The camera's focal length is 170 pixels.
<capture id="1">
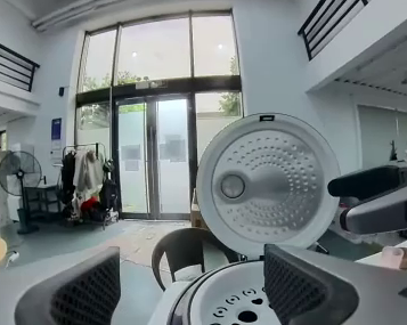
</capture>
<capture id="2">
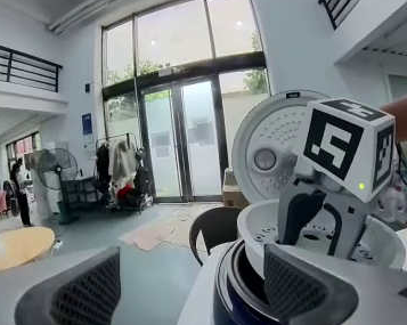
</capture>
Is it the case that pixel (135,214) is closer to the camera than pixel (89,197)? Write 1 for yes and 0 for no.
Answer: 1
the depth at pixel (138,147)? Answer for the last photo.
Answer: Close to 6.1 m.
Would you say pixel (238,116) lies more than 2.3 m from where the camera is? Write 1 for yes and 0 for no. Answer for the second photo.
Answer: 1
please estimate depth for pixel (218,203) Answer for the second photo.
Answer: 5.5 m from the camera.
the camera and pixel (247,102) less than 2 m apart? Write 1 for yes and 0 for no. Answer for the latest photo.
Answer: 0
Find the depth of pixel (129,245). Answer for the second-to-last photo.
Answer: 3.7 m or so.
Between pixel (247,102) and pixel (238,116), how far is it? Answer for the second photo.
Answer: About 0.6 m, straight-line.
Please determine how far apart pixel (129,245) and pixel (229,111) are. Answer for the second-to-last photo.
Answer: Around 4.9 m.
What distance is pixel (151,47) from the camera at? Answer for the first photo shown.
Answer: The camera is 5.8 m from pixel (151,47).
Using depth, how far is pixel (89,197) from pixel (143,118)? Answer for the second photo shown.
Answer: Straight line: 4.0 m.
